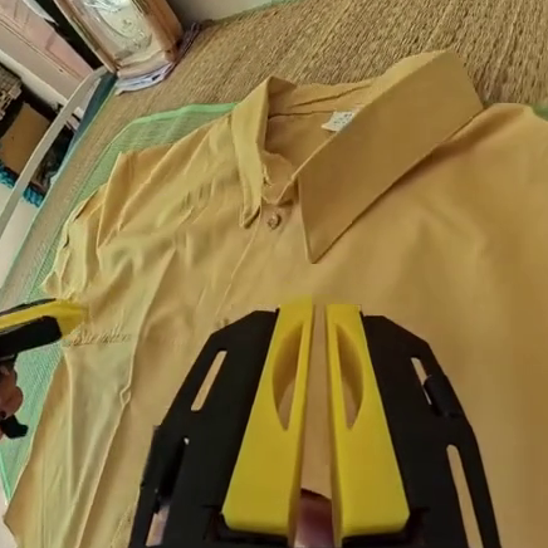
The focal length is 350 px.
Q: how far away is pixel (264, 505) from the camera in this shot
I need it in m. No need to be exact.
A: Around 0.06m.
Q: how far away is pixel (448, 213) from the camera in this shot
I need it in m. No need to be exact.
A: Around 0.18m.
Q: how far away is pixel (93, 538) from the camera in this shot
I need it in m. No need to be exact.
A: Around 0.25m.
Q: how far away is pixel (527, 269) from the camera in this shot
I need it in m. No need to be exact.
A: Around 0.15m.
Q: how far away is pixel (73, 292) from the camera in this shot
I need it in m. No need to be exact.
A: Around 0.43m.
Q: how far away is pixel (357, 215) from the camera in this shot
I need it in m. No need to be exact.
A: Around 0.21m.
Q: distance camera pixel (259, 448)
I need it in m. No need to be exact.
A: Estimated at 0.07m.
